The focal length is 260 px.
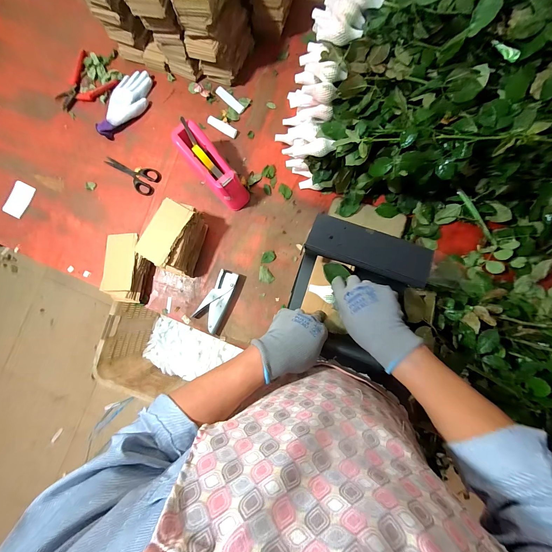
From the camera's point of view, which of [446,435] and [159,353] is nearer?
[446,435]

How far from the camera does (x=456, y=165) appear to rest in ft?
1.534

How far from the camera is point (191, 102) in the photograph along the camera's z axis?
691mm

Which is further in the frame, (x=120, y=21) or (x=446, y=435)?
(x=120, y=21)

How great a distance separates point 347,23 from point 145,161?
1.805ft

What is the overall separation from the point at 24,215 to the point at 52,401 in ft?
4.137

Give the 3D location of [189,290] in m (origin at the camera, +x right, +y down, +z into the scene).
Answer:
(-0.220, 0.036, 0.643)

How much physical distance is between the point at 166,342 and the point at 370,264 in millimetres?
1238

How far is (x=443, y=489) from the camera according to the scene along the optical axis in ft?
0.730

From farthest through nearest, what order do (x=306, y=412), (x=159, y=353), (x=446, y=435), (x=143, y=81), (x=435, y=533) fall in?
(x=159, y=353)
(x=143, y=81)
(x=446, y=435)
(x=306, y=412)
(x=435, y=533)

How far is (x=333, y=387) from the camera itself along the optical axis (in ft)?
1.122

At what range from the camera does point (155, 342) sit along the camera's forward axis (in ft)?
4.492

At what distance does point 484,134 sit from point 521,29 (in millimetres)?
170

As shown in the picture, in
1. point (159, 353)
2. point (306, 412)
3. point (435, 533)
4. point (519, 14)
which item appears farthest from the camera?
point (159, 353)

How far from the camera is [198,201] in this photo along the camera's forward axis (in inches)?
26.11

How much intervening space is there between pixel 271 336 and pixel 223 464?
0.632 feet

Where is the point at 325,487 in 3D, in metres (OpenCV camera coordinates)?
(0.038, 0.162, 0.198)

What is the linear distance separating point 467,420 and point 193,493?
1.002 feet

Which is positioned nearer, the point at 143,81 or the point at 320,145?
the point at 320,145

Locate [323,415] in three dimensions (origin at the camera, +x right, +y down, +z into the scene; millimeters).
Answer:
(50, 148, 273)

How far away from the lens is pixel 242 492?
184 mm

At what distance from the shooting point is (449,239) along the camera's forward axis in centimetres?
59.3

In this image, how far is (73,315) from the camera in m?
1.455
